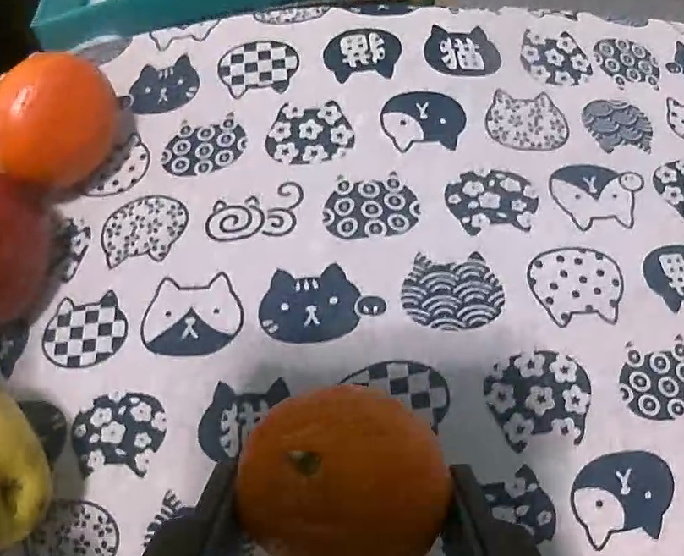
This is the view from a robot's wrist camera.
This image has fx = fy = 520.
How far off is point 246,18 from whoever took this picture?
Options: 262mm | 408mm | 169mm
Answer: 262mm
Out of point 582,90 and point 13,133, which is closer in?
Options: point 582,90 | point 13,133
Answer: point 13,133
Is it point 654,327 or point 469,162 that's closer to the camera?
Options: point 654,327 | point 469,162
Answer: point 654,327
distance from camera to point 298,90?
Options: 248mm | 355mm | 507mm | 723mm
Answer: 248mm
